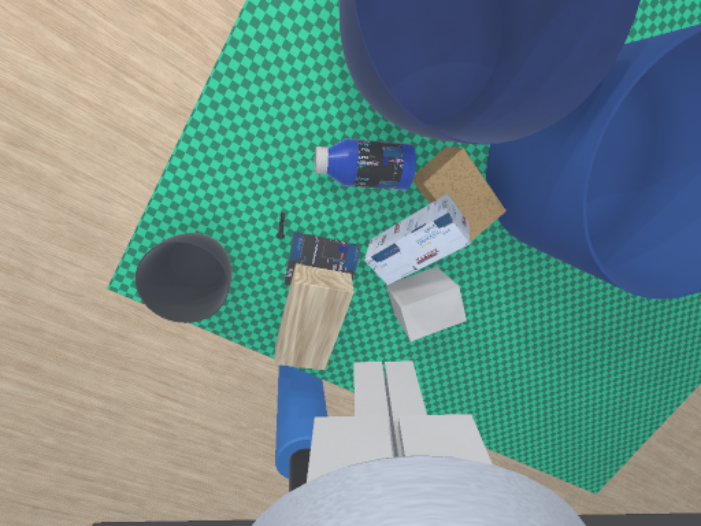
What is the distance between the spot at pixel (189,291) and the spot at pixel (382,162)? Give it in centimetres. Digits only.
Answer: 28.2
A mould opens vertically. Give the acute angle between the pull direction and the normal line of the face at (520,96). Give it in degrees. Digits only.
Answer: 84
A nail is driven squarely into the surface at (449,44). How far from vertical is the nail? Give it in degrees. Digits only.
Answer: 0
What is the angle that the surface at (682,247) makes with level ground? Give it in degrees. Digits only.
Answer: 90
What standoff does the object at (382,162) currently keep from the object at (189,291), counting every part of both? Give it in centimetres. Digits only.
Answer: 13.6
